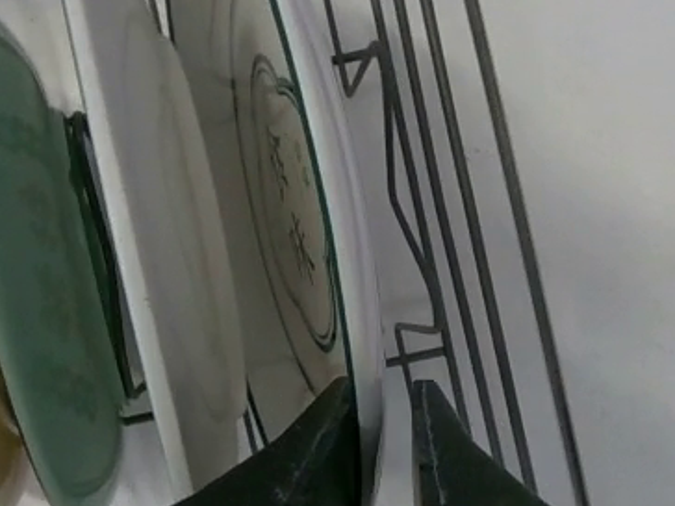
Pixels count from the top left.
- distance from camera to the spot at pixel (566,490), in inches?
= 10.7
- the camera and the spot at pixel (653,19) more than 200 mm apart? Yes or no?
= Yes.
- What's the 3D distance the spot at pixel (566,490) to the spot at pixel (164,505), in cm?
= 15.8
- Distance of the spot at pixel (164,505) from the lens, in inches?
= 11.3
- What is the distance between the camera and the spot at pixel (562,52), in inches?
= 10.9
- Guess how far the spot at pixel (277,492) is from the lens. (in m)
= 0.086
